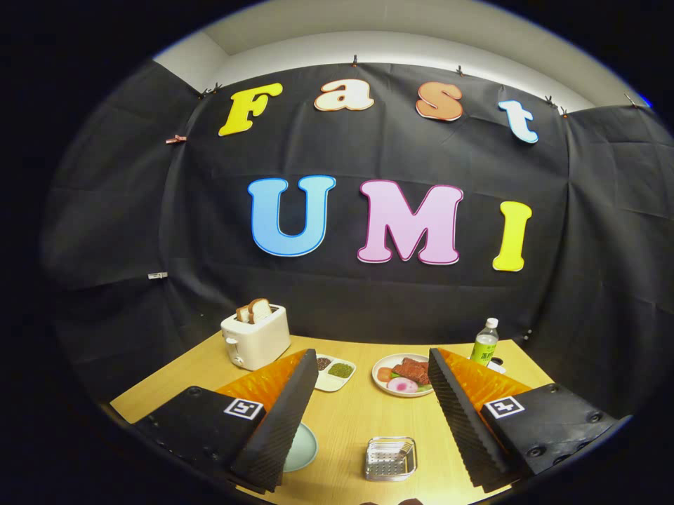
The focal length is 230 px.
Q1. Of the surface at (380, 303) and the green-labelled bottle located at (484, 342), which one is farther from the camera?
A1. The surface at (380, 303)

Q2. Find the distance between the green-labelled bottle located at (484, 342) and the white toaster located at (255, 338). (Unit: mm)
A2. 585 millimetres

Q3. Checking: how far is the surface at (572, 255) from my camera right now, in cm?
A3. 55.6 centimetres

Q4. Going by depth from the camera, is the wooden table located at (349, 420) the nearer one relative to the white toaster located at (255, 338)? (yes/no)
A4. Yes

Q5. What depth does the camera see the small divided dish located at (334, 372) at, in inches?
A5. 21.4 inches

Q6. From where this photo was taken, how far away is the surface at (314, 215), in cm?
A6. 76.9 centimetres

